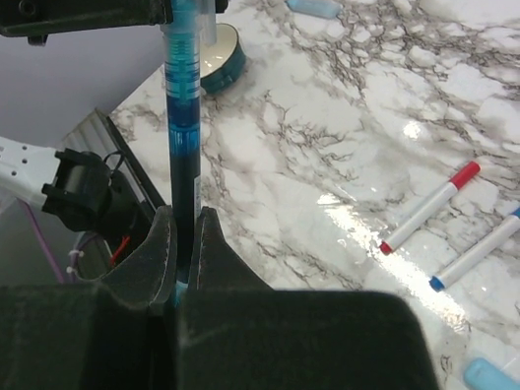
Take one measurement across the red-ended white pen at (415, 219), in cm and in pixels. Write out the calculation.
Actual span ~ 12.4 cm
Edge pixels: (381, 251), (476, 163)
Span in the image = sqrt((476 - 381)**2 + (251 - 163)**2) = 129 px
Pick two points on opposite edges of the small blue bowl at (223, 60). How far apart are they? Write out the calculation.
Actual span ~ 10.6 cm
Edge pixels: (223, 24), (223, 91)
Span in the image = 91 - 24 = 67 px
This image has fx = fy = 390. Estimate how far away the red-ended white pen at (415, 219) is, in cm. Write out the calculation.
Depth = focal length * actual span / span in the image = 390 * 12.4 / 129 = 37.5 cm
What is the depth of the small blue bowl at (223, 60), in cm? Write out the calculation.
Depth = focal length * actual span / span in the image = 390 * 10.6 / 67 = 61.7 cm
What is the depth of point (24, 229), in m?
0.69
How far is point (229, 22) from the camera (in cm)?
69.6
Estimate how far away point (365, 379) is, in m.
0.03
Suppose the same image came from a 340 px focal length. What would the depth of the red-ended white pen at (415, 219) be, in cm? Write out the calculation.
Depth = focal length * actual span / span in the image = 340 * 12.4 / 129 = 32.7 cm
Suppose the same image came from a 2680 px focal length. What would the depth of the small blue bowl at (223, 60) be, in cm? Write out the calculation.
Depth = focal length * actual span / span in the image = 2680 * 10.6 / 67 = 424.0 cm
